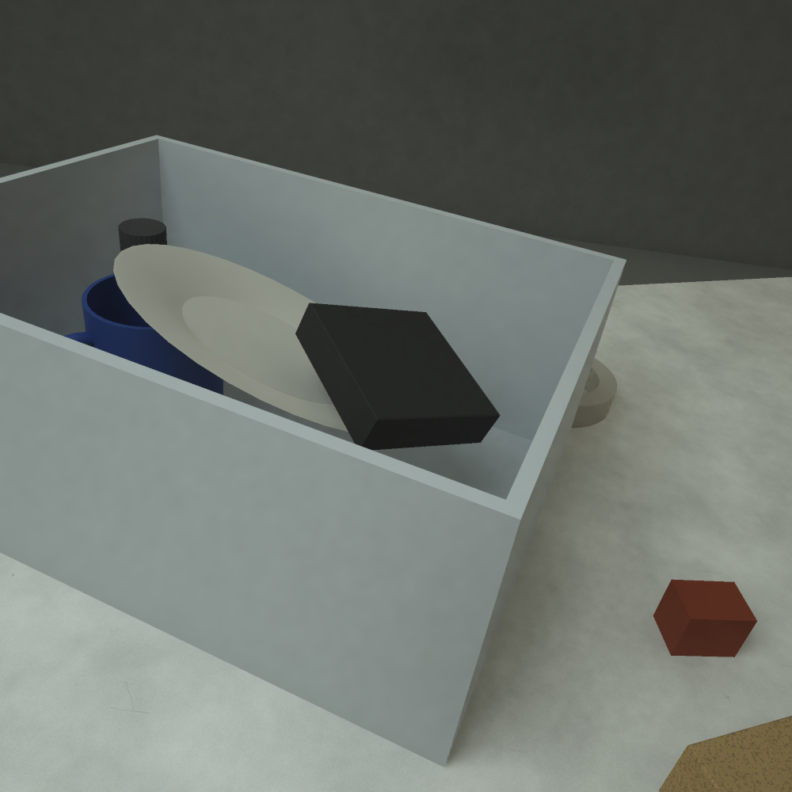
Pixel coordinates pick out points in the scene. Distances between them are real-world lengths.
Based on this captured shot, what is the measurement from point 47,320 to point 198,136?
2367mm

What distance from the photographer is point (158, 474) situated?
33.2 centimetres

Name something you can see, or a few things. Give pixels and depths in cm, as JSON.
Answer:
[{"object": "plate", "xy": [228, 324], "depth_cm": 45.1}]

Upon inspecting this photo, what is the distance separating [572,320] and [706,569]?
0.200m

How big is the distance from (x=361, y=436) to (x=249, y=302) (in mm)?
181

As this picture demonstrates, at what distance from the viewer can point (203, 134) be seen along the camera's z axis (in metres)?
2.668

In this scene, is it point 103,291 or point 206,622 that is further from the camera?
point 103,291

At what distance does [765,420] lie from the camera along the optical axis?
673 millimetres

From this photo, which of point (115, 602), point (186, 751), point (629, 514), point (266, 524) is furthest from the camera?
point (629, 514)

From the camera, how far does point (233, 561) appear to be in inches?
13.46

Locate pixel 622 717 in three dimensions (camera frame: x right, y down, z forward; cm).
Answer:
(12.5, 17.7, 39.0)

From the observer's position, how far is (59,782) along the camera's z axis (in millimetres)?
326

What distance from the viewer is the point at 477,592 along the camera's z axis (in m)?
0.287

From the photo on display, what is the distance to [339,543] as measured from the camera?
1.003ft

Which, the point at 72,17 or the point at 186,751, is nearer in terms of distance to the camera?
the point at 186,751

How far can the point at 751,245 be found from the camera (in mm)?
2839

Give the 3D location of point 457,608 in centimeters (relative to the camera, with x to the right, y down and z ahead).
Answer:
(2.6, 8.9, 29.6)

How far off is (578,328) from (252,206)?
0.284m
